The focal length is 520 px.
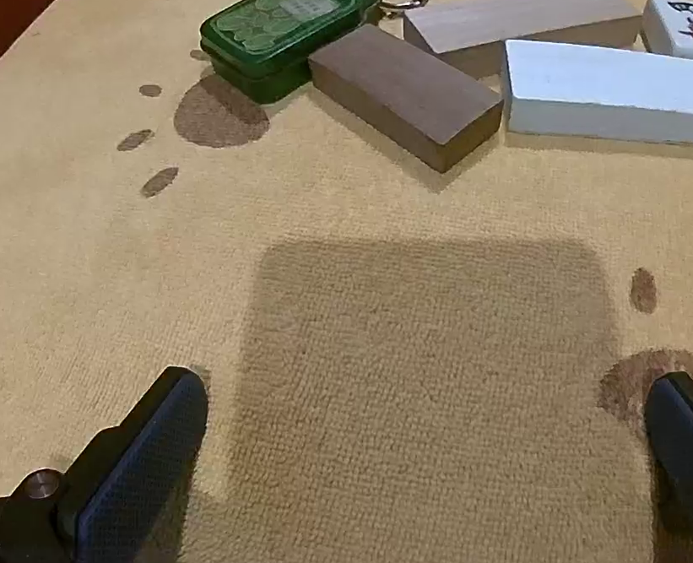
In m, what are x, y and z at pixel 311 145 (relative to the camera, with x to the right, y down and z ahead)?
(-0.011, -0.041, 0.155)

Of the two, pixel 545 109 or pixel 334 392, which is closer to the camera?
pixel 334 392

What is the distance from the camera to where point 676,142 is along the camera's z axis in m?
0.140

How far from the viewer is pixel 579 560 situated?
0.091 meters

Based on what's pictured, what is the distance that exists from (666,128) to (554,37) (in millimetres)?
52

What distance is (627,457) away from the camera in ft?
0.329

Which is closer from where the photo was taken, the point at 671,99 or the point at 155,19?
the point at 671,99

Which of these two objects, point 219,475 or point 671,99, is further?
point 671,99

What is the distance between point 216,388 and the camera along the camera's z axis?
0.394 ft

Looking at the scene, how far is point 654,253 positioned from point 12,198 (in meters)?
0.210

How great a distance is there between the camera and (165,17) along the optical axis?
0.679ft

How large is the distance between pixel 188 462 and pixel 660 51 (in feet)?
0.658

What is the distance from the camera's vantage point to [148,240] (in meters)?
0.144

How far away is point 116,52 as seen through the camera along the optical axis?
19.8 centimetres

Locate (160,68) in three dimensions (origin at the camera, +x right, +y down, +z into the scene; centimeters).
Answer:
(-7.6, -8.1, 18.6)

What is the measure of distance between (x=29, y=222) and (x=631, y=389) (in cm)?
18.5

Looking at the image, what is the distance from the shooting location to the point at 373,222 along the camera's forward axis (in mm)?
139

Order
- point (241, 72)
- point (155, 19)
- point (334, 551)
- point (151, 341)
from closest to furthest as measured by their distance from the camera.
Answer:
point (334, 551), point (151, 341), point (241, 72), point (155, 19)

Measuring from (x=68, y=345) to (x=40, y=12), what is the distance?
23.9 cm

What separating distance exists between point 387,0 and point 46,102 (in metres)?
0.152

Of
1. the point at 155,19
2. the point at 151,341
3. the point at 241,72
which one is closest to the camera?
the point at 151,341

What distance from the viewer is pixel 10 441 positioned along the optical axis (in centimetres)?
11.6

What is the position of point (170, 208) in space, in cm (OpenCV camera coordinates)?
(-5.3, -2.0, 14.9)
